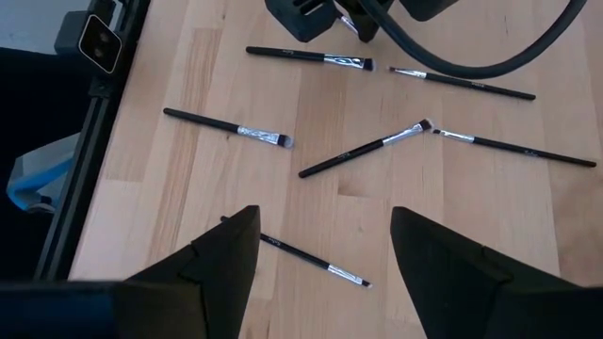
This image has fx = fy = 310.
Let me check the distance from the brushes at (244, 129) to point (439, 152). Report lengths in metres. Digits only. 0.186
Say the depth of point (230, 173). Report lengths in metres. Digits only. 0.292
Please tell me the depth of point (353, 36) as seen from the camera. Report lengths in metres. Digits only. 0.324
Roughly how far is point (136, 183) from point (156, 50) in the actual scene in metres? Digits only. 0.150
